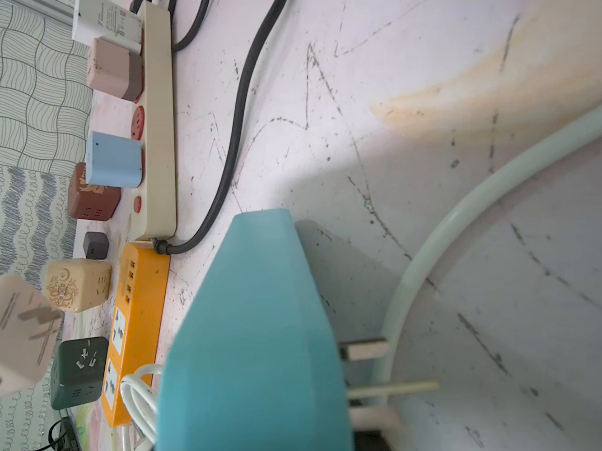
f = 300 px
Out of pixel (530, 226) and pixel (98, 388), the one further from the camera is pixel (98, 388).
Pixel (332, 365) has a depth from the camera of 0.063 metres.
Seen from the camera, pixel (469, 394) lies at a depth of 0.116 metres.
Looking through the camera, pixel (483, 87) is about 0.120 metres away.
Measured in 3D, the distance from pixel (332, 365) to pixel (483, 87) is 0.111 metres.
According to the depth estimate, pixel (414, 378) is 0.128 metres from the camera.
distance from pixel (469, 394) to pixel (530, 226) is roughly 0.058 metres
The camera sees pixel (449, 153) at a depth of 0.126 metres.
